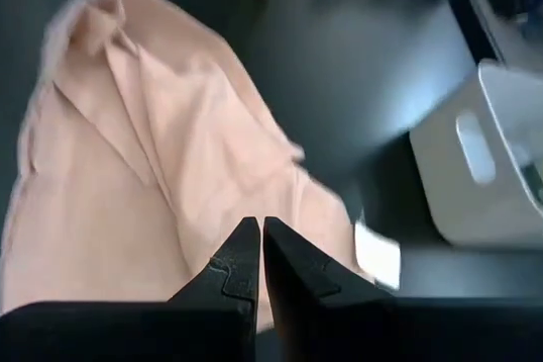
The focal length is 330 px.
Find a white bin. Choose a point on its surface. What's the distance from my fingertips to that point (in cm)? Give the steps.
Where the fingertips would meet: pixel (267, 232), depth ≈ 10.9 cm
White bin: pixel (490, 129), depth ≈ 24.1 cm
Ahead = object depth − fingertip depth = 24.1 − 10.9 = 13.2 cm
Right of the fingertips ≈ 17.9 cm
Down from the fingertips ≈ -5.3 cm
Distance = √(ahead² + right² + down²) = √(13.2² + 17.9² + (-5.3)²) = 22.9 cm
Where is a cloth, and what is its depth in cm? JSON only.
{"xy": [159, 156], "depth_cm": 20.3}
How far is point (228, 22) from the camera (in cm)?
30.6
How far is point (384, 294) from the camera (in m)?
0.06
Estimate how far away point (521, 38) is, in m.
2.50
